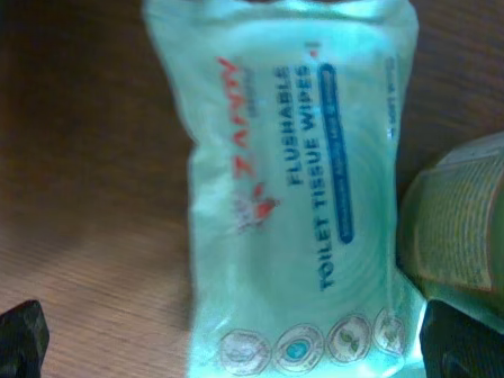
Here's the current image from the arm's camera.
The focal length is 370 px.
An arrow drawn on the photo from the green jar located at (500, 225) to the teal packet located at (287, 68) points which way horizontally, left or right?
left
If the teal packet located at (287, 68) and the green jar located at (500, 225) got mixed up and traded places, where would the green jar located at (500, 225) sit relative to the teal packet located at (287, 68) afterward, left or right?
left
